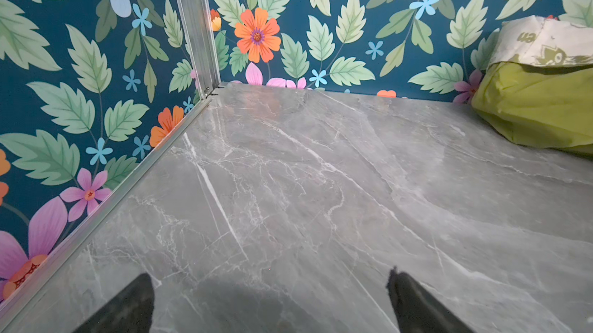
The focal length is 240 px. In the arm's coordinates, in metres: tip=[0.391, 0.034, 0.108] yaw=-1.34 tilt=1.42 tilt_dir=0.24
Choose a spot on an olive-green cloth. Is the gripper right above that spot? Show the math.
Olive-green cloth: at (555, 109)
Going straight down, the gripper lands: below the picture
Gap right in the picture ≈ 0.295 m
Gap up in the picture ≈ 0.178 m
Picture right, in the arm's axes = (cos(yaw), sin(yaw)) = (cos(-1.34), sin(-1.34)) = (0.229, -0.973)
Picture up, in the arm's axes = (-sin(yaw), cos(yaw)) = (0.973, 0.229)
Move = gap right × picture right + gap up × picture up = 0.295 × (0.229, -0.973) + 0.178 × (0.973, 0.229) = (0.241, -0.246) m
New position = tip + move = (0.391, 0.034) + (0.241, -0.246) = (0.632, -0.212) m
Distance to move = √(0.241² + (-0.246)²) = 0.344 m
Lined up (within 0.02 m)? 0.344 ≥ 0.02, so no
